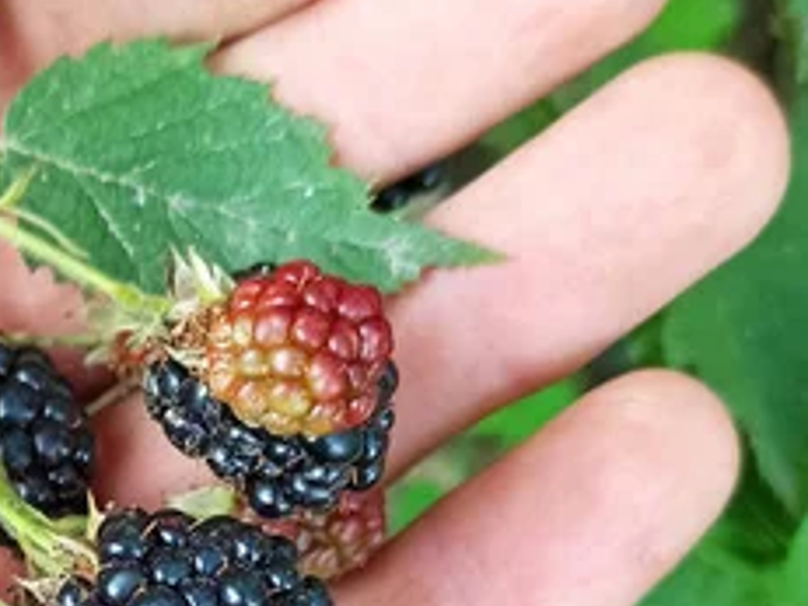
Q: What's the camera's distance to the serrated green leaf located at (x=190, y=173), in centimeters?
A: It's roughly 27.4 centimeters from the lens.
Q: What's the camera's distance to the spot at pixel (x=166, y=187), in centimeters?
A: It's roughly 27.3 centimeters from the lens.
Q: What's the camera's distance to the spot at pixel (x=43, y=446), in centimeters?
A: It's roughly 26.4 centimeters from the lens.
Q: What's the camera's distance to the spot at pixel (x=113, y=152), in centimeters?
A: It's roughly 27.4 centimeters from the lens.
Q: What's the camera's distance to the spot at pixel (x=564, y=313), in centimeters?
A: It's roughly 29.6 centimeters from the lens.
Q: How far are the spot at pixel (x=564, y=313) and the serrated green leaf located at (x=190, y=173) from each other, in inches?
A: ~1.8 inches
